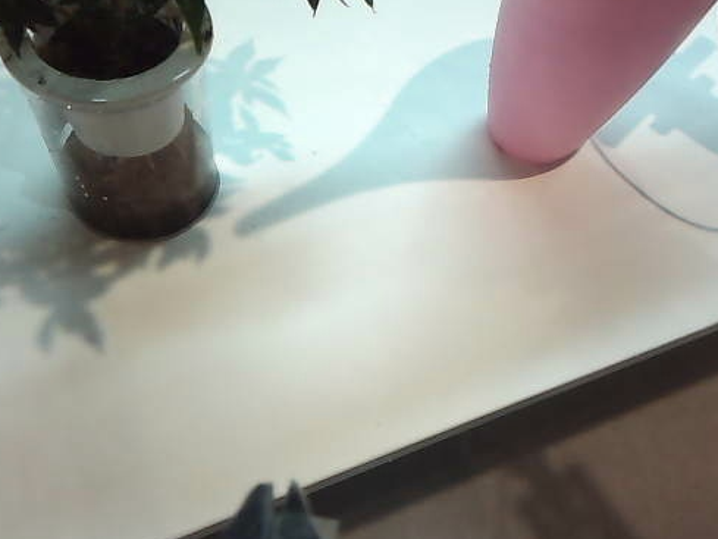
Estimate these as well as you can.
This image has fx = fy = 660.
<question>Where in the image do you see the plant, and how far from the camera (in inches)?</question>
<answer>(x=124, y=81), 13 in</answer>
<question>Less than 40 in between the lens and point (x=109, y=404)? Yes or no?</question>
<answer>Yes.</answer>
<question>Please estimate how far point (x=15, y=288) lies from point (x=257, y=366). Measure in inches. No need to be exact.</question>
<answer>6 in.</answer>
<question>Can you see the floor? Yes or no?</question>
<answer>Yes.</answer>
